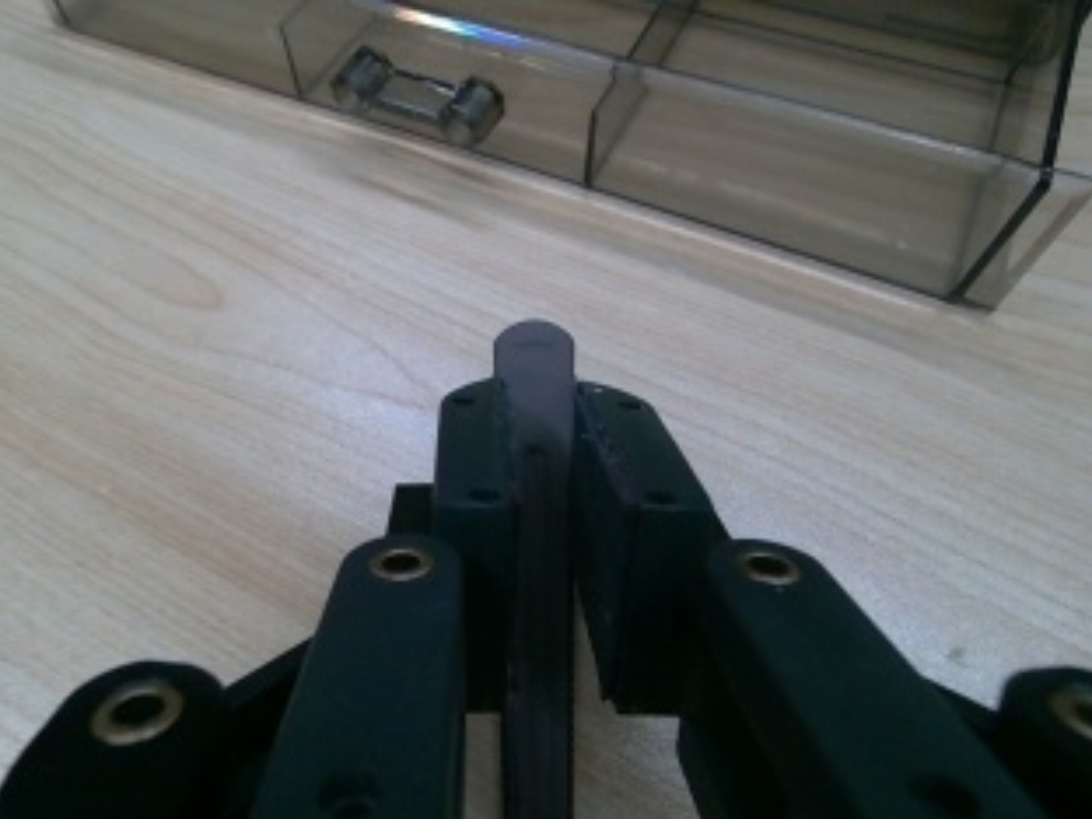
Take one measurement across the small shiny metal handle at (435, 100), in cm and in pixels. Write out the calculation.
Actual span ≈ 3.4 cm
Endpoints: (339, 72), (497, 119)
Span in pixels = √((497 - 339)² + (119 - 72)²) = 165 px
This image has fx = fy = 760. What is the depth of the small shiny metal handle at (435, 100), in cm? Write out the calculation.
Depth = focal length × actual span / span in pixels = 760 × 3.4 / 165 = 15.7 cm
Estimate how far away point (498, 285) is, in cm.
14.6
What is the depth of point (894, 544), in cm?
11.5
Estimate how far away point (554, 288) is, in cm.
14.5
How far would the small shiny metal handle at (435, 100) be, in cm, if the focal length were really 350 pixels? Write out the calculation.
Depth = focal length × actual span / span in pixels = 350 × 3.4 / 165 = 7.2 cm
